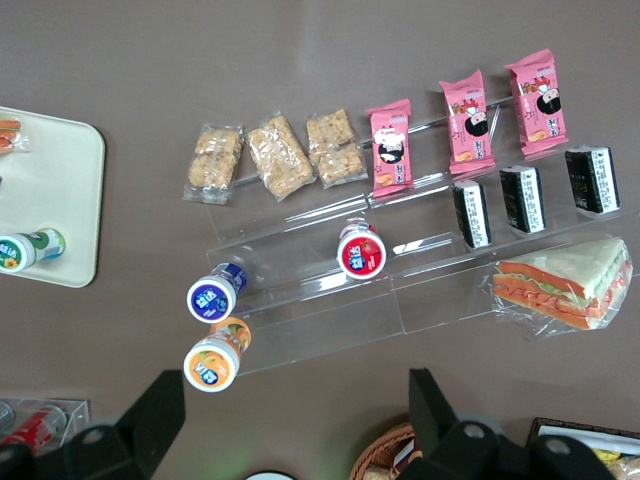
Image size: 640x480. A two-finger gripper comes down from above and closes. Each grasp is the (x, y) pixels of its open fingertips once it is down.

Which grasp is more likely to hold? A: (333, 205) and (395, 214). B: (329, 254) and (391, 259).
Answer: B

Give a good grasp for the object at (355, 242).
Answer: [[329, 255], [392, 244]]

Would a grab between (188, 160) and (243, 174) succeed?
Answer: Yes

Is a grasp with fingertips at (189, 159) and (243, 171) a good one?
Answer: Yes

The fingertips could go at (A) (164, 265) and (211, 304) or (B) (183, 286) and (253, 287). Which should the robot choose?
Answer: B

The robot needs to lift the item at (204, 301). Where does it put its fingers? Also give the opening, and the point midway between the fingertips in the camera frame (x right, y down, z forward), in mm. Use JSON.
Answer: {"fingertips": [[195, 272], [240, 313]], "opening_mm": 76, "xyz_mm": [-132, 65, 479]}

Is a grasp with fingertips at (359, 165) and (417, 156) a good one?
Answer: Yes

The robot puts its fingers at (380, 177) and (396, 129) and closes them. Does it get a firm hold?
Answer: No

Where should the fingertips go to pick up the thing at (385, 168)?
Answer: [[364, 157], [412, 150]]

